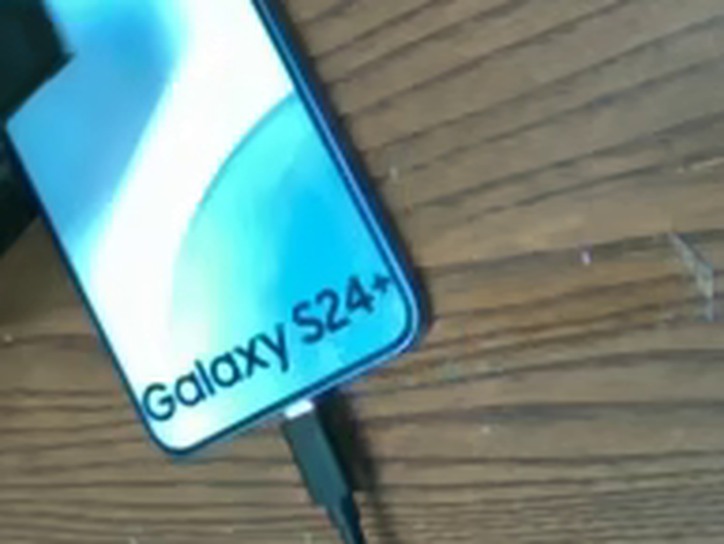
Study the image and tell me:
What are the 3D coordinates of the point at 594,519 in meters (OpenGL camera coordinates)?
(0.046, -0.050, -0.244)

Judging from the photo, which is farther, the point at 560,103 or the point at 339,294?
the point at 339,294

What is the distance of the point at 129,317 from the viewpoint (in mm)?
293

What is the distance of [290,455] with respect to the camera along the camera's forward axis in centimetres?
28.5

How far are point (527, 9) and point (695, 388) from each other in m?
0.077

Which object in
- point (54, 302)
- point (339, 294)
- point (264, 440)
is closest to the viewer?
point (339, 294)

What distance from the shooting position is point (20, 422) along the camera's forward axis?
33.8 cm

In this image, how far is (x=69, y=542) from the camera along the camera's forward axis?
1.107 ft

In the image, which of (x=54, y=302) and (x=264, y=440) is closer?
(x=264, y=440)

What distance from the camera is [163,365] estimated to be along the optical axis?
0.290 meters

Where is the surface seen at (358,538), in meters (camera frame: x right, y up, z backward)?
(-0.001, -0.059, -0.272)

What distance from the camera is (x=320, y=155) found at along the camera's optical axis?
9.89 inches

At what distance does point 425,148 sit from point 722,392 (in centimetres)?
7.5

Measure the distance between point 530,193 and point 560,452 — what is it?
0.053 metres

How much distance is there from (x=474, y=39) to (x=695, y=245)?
0.058 metres

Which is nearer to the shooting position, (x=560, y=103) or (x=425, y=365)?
(x=560, y=103)

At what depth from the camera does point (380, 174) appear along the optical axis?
255 mm

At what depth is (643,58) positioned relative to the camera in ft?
0.719

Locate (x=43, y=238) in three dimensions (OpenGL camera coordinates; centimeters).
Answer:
(-8.4, 0.9, -31.8)

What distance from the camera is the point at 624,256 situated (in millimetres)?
230

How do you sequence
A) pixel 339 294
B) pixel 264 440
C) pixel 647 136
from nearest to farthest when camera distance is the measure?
1. pixel 647 136
2. pixel 339 294
3. pixel 264 440

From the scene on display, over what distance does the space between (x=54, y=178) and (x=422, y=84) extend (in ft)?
0.332

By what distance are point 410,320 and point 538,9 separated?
67 mm
